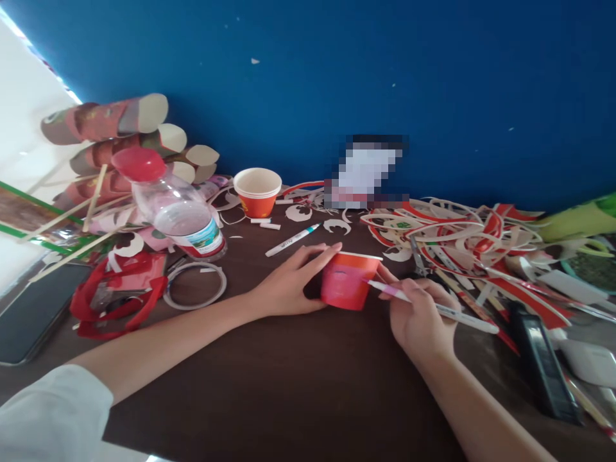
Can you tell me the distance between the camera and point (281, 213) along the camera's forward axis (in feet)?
1.273

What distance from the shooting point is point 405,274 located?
357 mm

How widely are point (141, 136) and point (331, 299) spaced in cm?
37.5

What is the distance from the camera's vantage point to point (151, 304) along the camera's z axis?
0.206m

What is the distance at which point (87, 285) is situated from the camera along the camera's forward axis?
0.728ft

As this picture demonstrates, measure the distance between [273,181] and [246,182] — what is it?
44 mm

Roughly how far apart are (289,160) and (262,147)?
0.060m

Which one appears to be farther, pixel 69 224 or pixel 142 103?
pixel 69 224

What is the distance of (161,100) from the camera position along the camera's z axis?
236 millimetres

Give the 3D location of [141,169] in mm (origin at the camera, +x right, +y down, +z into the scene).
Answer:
(-118, -59, 125)

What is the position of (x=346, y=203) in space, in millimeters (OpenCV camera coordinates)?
(72, -72, 429)

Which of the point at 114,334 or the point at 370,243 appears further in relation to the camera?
the point at 370,243

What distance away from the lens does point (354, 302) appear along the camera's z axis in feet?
0.867

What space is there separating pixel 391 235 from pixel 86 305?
0.477 meters

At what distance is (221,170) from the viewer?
37.4 cm

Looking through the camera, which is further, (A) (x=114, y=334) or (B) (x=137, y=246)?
(B) (x=137, y=246)

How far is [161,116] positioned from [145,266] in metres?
0.290

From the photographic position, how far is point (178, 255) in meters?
0.289

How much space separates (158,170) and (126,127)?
0.157 metres

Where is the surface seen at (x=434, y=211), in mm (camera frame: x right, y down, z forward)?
(221, -48, 424)

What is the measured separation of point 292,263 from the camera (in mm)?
268
